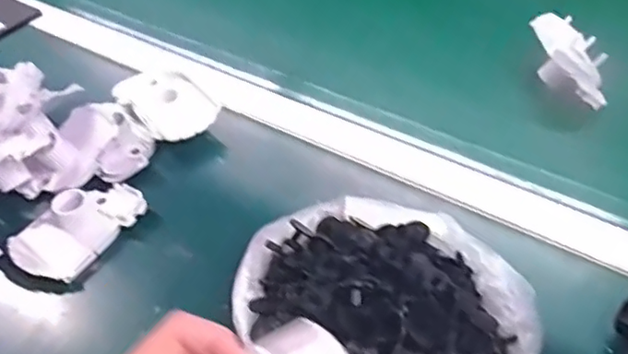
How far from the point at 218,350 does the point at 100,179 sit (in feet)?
1.01

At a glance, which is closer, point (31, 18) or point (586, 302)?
point (586, 302)

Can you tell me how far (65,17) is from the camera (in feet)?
2.52

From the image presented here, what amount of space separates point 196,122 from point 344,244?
0.22 metres

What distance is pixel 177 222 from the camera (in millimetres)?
587

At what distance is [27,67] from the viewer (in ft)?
1.75

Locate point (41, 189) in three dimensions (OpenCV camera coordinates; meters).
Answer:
(-0.239, 0.011, 0.537)

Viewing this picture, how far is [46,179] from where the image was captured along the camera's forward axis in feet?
1.76

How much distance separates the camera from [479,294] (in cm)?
41.9

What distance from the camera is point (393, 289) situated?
39.1 centimetres

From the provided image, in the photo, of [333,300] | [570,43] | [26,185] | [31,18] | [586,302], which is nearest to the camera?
[333,300]

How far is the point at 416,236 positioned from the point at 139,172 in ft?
0.86

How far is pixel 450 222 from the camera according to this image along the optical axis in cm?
45.6

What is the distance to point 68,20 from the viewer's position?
77.0 centimetres

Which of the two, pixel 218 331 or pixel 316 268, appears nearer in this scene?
pixel 218 331

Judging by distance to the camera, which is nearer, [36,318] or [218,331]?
[218,331]

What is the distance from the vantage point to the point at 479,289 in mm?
417

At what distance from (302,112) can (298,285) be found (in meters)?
0.35

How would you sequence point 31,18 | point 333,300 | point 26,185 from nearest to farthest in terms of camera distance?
point 333,300
point 26,185
point 31,18

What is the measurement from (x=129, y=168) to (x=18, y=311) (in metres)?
0.15

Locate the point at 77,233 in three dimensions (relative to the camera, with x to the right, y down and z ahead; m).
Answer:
(-0.184, 0.044, 0.479)

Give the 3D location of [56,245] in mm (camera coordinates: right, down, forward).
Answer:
(-203, 54, 483)

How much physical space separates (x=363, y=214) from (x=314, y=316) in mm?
97
